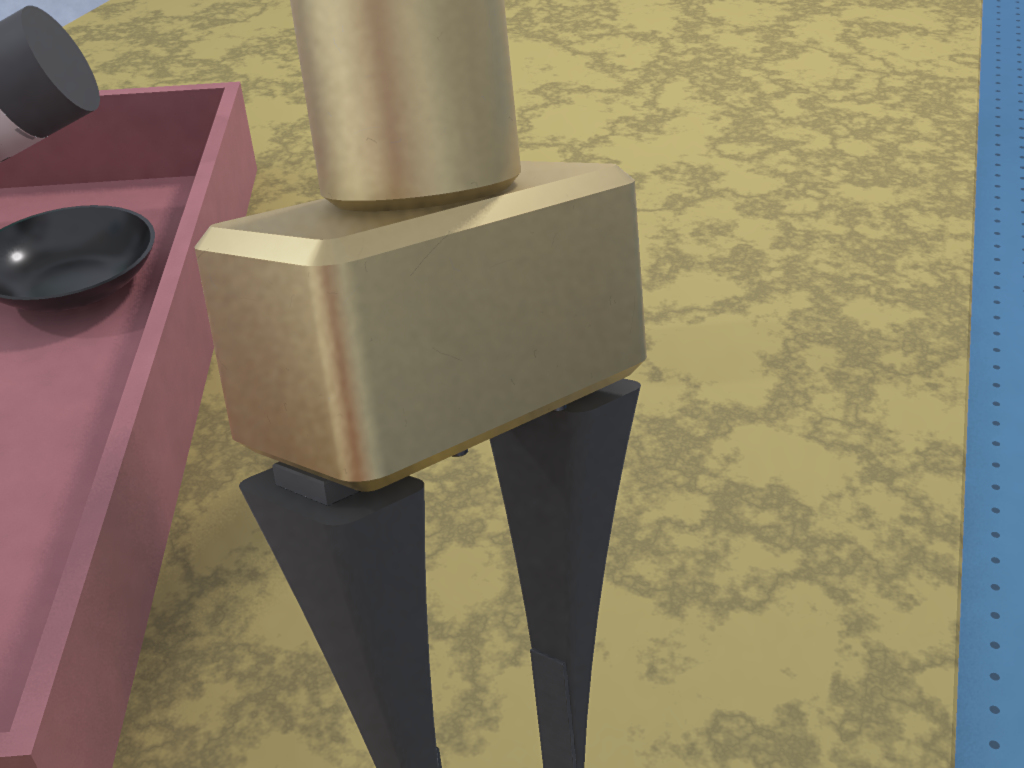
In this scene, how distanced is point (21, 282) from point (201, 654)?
1.226 ft

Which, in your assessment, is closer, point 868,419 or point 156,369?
point 156,369

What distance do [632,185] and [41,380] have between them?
522mm

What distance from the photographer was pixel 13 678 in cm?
51.0

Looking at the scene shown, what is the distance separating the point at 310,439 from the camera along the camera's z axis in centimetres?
24.4

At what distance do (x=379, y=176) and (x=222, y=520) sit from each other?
385 mm

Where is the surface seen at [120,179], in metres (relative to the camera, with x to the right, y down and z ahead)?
(-0.314, -0.164, 0.900)

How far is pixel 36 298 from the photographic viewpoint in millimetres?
711

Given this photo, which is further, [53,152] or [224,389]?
[53,152]

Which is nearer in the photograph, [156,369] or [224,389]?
[224,389]

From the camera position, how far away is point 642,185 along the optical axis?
0.868 metres

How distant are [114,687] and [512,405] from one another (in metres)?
0.308

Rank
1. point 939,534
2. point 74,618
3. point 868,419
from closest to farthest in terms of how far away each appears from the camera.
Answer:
1. point 74,618
2. point 939,534
3. point 868,419

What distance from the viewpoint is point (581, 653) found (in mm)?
328

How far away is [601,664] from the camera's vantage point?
0.508m

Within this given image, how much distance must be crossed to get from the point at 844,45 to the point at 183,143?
0.625 meters

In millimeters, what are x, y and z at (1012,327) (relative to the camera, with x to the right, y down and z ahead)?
(877, -99, 1964)

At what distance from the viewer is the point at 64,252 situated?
80.0cm

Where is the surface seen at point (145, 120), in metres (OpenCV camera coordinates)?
(-0.285, -0.205, 0.872)

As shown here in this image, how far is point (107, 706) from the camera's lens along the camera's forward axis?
1.556 feet

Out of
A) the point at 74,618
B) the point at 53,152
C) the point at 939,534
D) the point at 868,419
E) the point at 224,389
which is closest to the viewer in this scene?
the point at 224,389

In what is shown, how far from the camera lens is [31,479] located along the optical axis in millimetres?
618

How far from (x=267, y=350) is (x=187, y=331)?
43.0 centimetres
